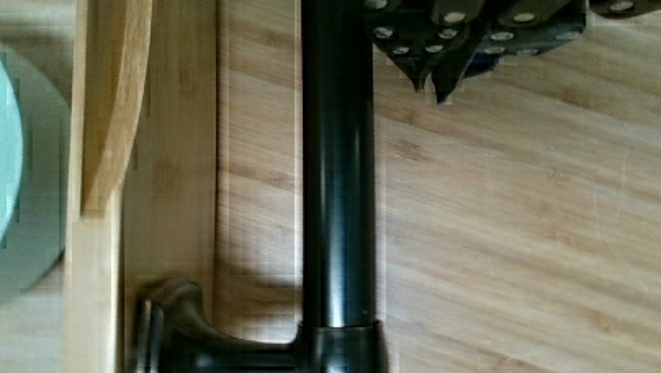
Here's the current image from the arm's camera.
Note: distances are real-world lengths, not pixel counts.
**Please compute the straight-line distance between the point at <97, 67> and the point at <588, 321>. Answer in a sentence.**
A straight line from the point at <97, 67> to the point at <588, 321> would be 20.5cm long.

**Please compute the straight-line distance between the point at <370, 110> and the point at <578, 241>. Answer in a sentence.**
A straight line from the point at <370, 110> to the point at <578, 241> would be 12.4cm long.

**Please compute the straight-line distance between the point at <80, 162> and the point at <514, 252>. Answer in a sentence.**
A straight line from the point at <80, 162> to the point at <514, 252> would be 17.0cm long.

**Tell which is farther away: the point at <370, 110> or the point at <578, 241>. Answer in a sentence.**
When the point at <370, 110> and the point at <578, 241> are compared by camera distance, the farther is the point at <578, 241>.

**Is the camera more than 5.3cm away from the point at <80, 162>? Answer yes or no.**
Yes.

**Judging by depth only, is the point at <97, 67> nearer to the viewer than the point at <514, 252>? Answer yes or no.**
Yes.

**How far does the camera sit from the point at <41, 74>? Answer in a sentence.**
The depth of the point at <41, 74> is 20.5cm.

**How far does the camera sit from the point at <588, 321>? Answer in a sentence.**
The range from the camera to the point at <588, 321> is 21.1cm.

